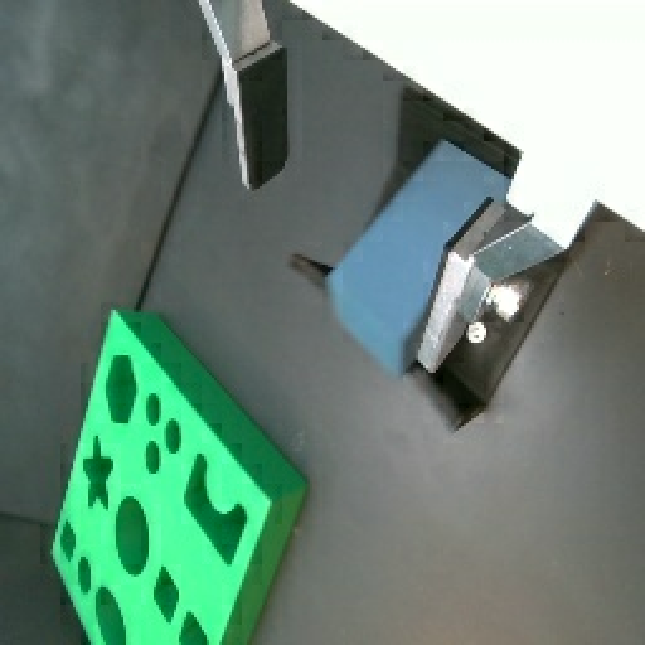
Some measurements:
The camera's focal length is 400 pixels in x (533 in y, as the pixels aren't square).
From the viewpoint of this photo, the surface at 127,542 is 37.8 cm away.
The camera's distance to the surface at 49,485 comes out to 48.6 cm.
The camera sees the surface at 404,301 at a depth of 19.5 cm.
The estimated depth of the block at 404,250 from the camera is 20.8 cm.
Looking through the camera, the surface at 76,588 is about 40.2 cm away.
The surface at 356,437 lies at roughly 29.7 cm from the camera.
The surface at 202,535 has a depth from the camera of 30.9 cm.
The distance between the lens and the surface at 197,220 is 39.9 cm.
